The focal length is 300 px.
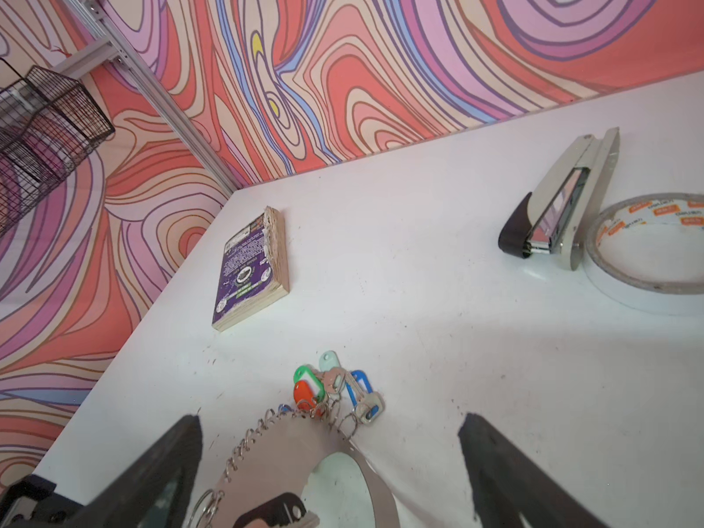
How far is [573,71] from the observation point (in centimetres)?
41.0

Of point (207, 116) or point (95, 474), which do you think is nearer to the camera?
point (95, 474)

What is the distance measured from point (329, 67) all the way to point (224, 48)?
217 mm

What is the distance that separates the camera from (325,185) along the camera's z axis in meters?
0.571

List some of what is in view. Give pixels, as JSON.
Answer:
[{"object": "keyring", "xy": [270, 452]}, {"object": "black-tagged keys", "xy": [272, 511]}]

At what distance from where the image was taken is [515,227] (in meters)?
0.296

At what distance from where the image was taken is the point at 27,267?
0.483m

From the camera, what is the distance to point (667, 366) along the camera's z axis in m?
0.213

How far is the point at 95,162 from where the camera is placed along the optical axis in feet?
1.854

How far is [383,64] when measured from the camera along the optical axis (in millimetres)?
478

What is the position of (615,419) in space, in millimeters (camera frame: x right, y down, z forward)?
(170, 94, 208)

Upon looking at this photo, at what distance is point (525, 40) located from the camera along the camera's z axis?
403 millimetres

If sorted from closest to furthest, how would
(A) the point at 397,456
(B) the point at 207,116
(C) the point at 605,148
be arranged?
(A) the point at 397,456, (C) the point at 605,148, (B) the point at 207,116

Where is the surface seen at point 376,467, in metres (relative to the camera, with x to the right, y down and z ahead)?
(0.019, 0.156, 0.247)

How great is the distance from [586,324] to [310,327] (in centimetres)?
26.7

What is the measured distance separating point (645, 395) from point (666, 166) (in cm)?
21.0

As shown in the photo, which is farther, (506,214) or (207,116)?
(207,116)

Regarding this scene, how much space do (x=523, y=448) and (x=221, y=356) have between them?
36.2cm
